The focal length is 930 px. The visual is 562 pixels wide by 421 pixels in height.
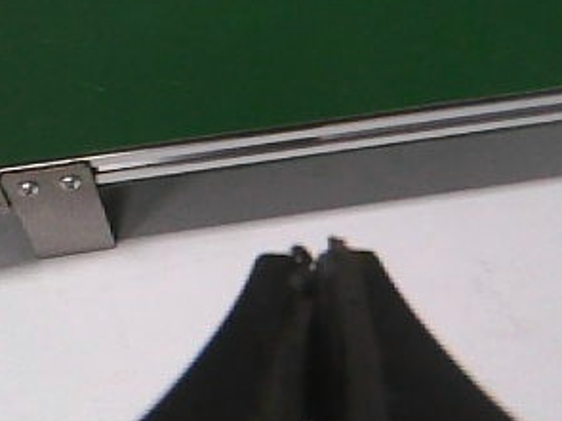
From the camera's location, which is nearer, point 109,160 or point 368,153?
point 109,160

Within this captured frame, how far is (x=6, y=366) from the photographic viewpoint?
393 mm

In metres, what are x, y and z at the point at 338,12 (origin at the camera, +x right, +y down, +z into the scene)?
(0.024, -0.084, 0.390)

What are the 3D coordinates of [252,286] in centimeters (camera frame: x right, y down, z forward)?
(-0.3, 0.9, 11.3)

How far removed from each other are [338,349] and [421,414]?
18mm

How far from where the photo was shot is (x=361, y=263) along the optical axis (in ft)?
0.377

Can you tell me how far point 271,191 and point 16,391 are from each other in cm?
13.5

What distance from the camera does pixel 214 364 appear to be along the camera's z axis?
9.3cm

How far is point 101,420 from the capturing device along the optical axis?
1.253 ft

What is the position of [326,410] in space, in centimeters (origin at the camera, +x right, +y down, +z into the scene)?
(0.5, 2.2, 10.5)

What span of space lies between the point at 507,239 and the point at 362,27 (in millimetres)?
115

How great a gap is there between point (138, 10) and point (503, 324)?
20.3cm

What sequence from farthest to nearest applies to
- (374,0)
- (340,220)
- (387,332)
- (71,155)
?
(340,220), (374,0), (71,155), (387,332)

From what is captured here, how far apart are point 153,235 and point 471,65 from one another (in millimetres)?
157

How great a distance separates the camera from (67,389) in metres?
0.388

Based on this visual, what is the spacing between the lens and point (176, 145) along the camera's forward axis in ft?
1.187

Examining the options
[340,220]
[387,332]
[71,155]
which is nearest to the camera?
[387,332]

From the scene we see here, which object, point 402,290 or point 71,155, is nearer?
point 71,155

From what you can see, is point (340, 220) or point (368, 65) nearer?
point (368, 65)

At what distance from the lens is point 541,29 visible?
0.382 meters

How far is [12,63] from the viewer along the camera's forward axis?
38.0 cm

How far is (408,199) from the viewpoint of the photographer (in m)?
0.426

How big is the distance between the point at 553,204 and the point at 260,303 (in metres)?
0.339
